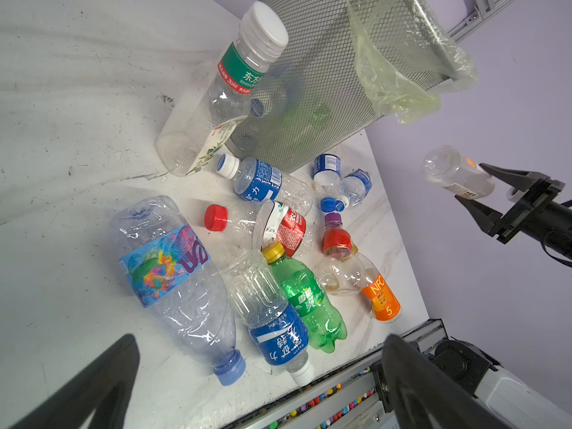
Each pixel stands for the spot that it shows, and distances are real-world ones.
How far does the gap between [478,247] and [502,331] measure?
198 mm

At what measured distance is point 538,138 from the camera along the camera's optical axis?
648 mm

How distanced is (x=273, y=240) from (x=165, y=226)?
16.7 cm

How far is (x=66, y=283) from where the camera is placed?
20.3cm

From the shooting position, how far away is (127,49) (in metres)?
0.324

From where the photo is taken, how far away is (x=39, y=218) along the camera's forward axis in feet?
0.664

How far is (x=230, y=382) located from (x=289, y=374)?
11.6 cm

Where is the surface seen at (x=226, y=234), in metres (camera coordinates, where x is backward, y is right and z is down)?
(-0.338, -0.086, 0.026)

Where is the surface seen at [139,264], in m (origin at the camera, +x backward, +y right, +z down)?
(-0.203, -0.131, 0.042)

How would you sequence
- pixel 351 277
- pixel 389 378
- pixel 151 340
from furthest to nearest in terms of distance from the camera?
pixel 351 277, pixel 151 340, pixel 389 378

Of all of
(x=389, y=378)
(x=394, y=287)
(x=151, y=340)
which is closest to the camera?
(x=389, y=378)

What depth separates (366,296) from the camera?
1.748ft

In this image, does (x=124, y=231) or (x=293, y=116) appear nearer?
(x=124, y=231)

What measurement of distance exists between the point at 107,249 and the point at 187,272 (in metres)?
0.086

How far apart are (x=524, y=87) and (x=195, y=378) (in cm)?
93.7

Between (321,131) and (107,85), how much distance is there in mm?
285

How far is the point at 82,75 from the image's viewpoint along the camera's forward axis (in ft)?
0.882

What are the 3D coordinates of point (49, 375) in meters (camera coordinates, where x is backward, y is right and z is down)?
(-0.178, -0.191, 0.121)

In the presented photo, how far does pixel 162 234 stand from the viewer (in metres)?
0.223

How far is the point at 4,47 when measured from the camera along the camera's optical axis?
0.223m

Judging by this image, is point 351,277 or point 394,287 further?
point 394,287

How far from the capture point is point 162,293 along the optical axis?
0.694ft

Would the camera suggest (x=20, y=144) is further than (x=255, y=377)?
No
